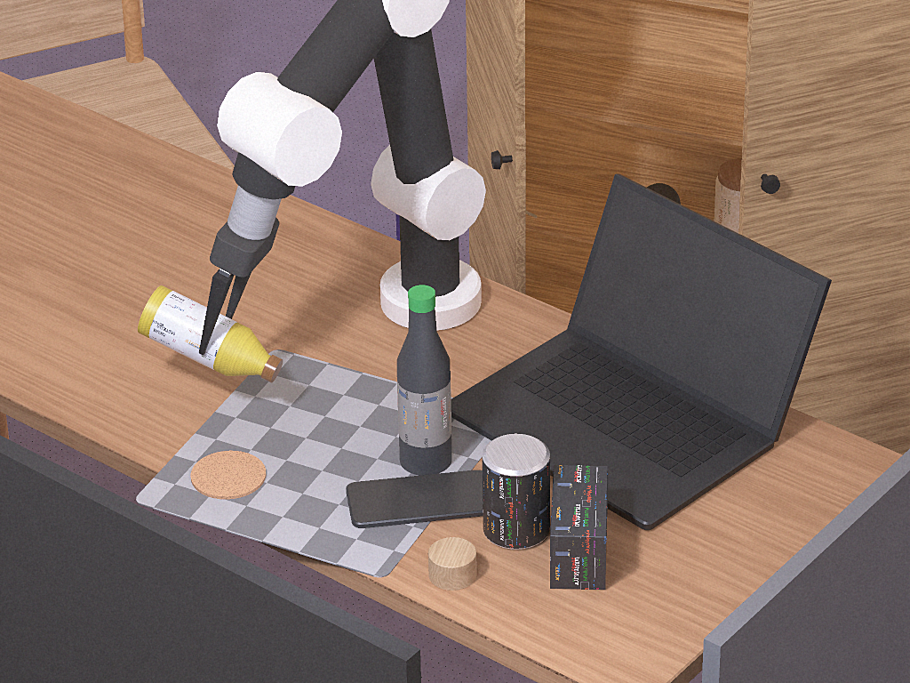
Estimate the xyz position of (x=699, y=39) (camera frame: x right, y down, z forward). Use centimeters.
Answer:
(37.7, -46.5, 475.5)

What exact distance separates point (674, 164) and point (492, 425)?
4.673ft

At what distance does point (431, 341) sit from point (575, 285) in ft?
5.585

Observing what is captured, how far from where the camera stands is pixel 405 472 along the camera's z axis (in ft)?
11.516

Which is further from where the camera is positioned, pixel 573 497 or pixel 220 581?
pixel 573 497

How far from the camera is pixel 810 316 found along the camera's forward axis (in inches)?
137.32

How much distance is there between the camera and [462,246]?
5.237 metres

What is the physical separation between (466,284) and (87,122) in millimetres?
680

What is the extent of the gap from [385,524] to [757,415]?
0.455m

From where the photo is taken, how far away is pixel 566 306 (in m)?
5.073

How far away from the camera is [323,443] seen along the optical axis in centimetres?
355.8

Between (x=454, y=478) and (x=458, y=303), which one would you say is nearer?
(x=454, y=478)

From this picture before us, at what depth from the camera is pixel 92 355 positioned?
146.08 inches

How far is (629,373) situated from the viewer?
3.639m

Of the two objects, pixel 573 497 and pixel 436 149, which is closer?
pixel 573 497

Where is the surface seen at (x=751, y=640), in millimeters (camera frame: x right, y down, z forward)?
(296, 299, 3083)

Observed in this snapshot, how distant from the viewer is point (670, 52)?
15.705 feet
